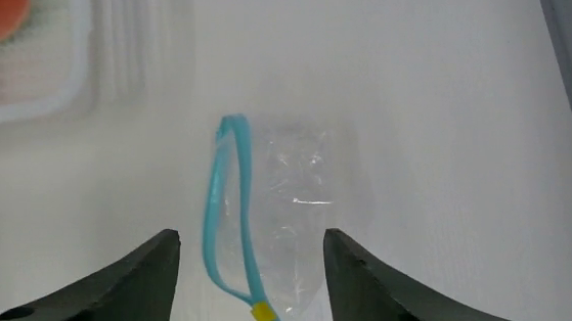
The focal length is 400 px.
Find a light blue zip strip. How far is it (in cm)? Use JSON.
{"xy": [235, 124], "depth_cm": 37.9}
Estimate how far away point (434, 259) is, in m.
0.359
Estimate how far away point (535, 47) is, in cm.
40.2
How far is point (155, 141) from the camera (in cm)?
38.6
